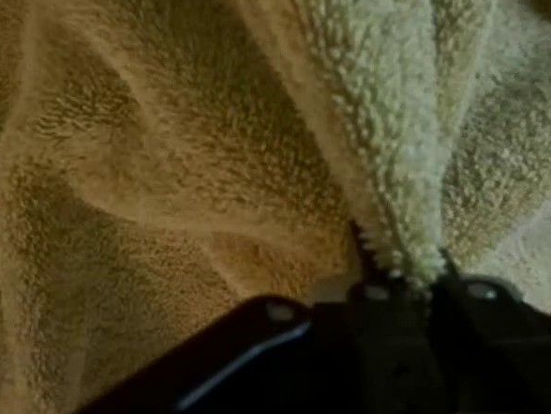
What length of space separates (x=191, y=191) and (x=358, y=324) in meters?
0.066

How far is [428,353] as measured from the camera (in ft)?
0.341

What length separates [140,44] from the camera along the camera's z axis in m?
0.158

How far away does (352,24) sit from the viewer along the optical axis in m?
0.129

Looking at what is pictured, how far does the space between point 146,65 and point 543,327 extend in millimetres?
102

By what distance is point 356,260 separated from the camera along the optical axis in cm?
14.6

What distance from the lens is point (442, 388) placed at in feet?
0.315

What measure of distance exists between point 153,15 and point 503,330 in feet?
0.328

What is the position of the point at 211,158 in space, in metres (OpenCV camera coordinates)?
(-0.015, -0.012, 0.161)

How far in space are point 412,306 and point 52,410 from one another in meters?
0.193

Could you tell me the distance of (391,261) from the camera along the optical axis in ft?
0.464

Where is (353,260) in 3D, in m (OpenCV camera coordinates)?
(0.017, 0.011, 0.147)

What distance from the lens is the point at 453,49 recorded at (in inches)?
6.31

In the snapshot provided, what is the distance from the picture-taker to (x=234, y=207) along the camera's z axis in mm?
163

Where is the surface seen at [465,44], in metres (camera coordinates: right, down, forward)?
(0.045, -0.038, 0.161)

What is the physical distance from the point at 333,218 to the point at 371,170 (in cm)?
1.8

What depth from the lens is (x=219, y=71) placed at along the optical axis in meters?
0.154
